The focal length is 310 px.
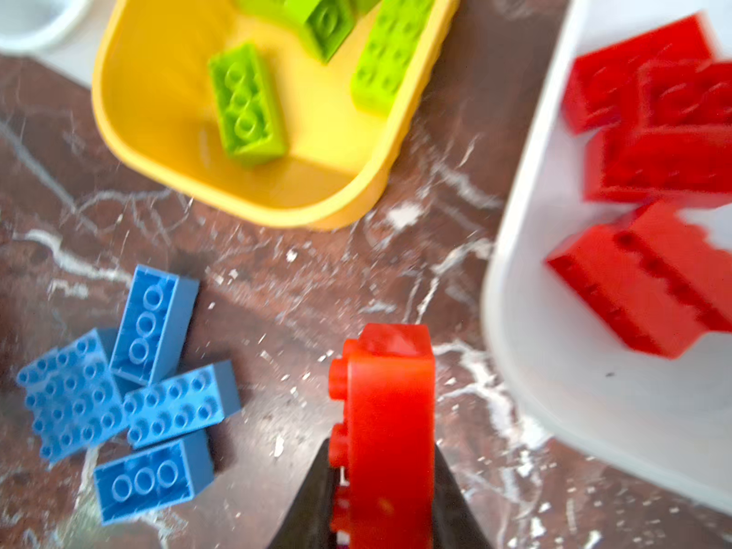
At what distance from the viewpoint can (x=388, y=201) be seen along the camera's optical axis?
0.20 m

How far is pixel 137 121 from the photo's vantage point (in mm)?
176

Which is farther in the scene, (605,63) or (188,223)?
(188,223)

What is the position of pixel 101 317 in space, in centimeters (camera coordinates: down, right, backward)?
(3.0, -19.2, -23.1)

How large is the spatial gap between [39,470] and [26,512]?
0.03m

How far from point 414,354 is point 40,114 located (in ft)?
1.17

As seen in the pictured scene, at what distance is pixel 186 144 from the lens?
206 mm

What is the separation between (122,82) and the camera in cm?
17.2

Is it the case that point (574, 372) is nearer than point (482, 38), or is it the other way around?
point (574, 372)

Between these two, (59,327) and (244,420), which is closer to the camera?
(244,420)

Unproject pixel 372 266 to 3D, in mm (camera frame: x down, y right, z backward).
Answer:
(-5, 4, -196)

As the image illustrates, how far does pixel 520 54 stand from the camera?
19.0cm

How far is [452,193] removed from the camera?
0.19 m

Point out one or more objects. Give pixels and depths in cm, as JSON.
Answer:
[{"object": "red lego", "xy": [390, 403], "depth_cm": 7.0}]

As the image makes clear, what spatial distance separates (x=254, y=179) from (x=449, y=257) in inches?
5.45

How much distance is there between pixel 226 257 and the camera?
0.710 feet

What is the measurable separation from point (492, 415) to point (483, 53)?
0.680ft

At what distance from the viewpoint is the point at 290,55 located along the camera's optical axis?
21.5 cm
